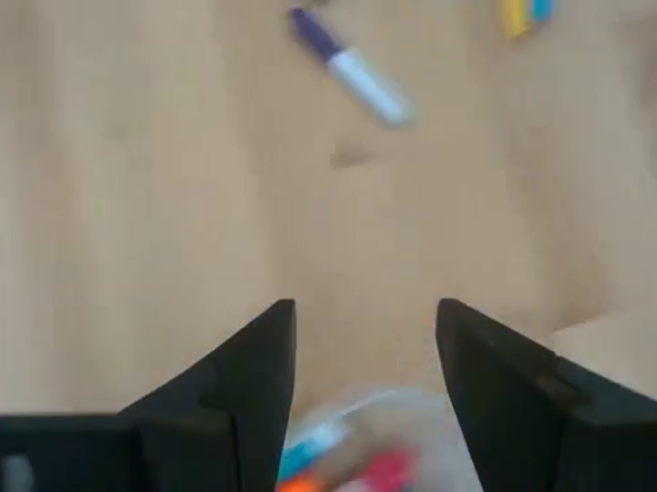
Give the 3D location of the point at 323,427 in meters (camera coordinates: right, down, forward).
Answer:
(-0.002, 0.085, 0.209)

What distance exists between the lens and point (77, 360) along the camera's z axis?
0.221 metres

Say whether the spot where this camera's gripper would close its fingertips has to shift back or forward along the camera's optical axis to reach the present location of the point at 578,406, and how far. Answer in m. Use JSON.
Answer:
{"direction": "back", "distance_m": 0.050}

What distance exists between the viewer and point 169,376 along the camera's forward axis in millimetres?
223

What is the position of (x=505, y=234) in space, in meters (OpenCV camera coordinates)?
(0.098, -0.006, 0.244)

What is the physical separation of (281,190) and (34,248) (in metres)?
0.128

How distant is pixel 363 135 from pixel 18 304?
198 mm

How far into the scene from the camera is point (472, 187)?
0.246 metres

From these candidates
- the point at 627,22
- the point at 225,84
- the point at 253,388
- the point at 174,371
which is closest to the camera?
the point at 253,388

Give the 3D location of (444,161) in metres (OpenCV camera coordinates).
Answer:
(0.065, -0.047, 0.247)

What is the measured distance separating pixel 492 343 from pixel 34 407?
229mm

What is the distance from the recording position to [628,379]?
0.237 metres

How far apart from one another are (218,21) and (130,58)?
5.2 cm

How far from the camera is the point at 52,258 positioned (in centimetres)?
22.7

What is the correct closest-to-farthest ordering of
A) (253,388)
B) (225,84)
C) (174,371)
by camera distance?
(253,388)
(174,371)
(225,84)

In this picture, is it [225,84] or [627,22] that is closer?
[225,84]

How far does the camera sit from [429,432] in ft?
0.746

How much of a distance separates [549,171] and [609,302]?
8.0 centimetres

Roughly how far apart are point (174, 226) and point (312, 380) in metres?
0.107

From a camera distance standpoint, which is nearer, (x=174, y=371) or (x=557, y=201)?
(x=174, y=371)

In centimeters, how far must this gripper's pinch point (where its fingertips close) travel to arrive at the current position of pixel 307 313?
12.6

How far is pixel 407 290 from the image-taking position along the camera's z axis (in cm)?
23.6

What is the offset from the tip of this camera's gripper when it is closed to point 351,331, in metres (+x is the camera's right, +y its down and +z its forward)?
(0.000, 0.026, 0.122)

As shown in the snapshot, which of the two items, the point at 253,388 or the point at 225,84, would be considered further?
the point at 225,84

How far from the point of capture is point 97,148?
0.773 feet

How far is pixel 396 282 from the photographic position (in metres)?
0.236

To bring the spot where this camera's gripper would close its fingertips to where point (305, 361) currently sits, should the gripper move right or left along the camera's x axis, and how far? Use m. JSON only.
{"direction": "left", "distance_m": 0.024}
